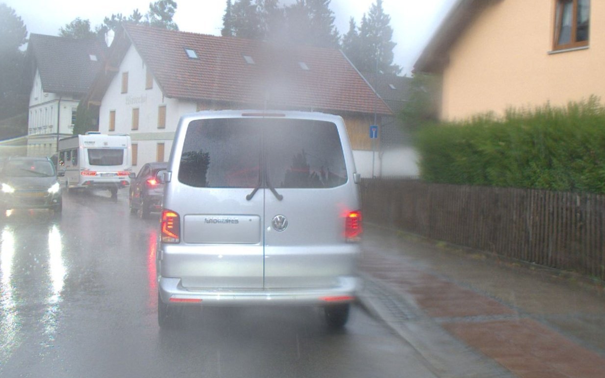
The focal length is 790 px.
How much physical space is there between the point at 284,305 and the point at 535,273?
5544 mm

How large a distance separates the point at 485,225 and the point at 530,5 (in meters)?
7.41

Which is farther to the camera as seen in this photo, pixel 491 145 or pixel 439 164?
pixel 439 164

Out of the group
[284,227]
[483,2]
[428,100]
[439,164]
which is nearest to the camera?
[284,227]

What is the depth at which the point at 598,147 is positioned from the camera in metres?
10.1

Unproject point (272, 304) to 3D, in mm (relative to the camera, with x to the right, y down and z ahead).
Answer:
(-246, 909, 6568)

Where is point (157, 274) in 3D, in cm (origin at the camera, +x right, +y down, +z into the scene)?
(-119, 67, 650)

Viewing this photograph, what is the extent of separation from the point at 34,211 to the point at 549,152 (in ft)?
53.9

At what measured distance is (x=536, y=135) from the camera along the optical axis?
457 inches

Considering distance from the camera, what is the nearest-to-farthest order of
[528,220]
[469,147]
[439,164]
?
[528,220], [469,147], [439,164]

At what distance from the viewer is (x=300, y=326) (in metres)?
6.59

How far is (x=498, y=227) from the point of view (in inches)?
496

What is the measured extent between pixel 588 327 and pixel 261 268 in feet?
9.92

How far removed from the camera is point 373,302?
6618 mm

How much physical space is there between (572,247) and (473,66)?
10135 millimetres

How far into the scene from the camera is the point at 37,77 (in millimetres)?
74728

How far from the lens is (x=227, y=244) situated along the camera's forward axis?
6605 millimetres

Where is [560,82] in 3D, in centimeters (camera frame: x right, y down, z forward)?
(563, -223, 1753)

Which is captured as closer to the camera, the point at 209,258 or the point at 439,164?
the point at 209,258

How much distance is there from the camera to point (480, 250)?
13.1 meters

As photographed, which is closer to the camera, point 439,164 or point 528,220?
point 528,220

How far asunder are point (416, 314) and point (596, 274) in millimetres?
4130

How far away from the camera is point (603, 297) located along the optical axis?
29.5 ft
